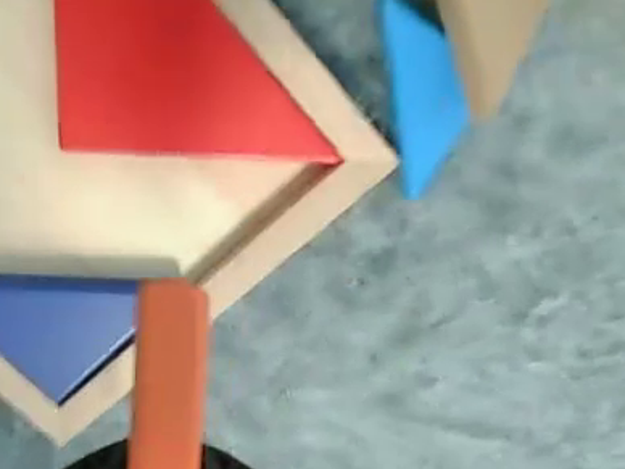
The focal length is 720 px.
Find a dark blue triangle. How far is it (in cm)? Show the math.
Position in the image: (55, 327)
Opposite edges: (26, 376), (31, 276)
Apparent size = √((31 - 26)² + (376 - 276)²) = 100 px
True size ≈ 2.8 cm
Depth = focal length × true size / apparent size = 720 × 2.8 / 100 = 20.2 cm
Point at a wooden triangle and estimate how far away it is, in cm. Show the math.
Position in the image: (493, 2)
Opposite edges: (448, 32), (547, 1)
Apparent size = √((547 - 448)² + (32 - 1)²) = 104 px
True size ≈ 2.3 cm
Depth = focal length × true size / apparent size = 720 × 2.3 / 104 = 15.9 cm
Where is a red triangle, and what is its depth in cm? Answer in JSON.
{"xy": [160, 78], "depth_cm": 16.8}
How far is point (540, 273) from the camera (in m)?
0.195
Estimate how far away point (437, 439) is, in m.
0.216
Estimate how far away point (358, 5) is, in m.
0.171
